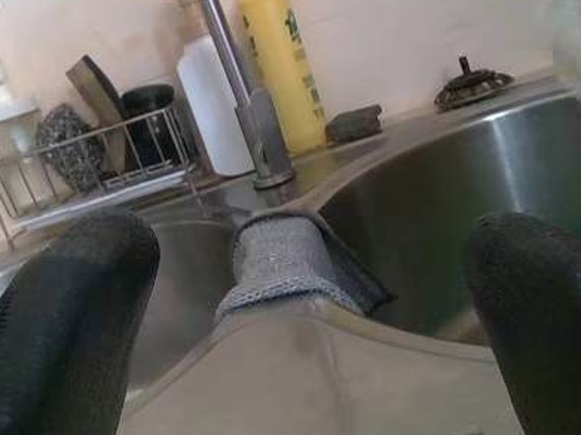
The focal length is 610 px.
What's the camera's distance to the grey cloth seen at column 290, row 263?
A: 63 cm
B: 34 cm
B

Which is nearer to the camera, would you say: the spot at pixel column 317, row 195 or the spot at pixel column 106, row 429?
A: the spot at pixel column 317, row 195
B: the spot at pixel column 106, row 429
B

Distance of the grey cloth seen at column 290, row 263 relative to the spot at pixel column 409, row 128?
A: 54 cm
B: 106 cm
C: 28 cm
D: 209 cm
C

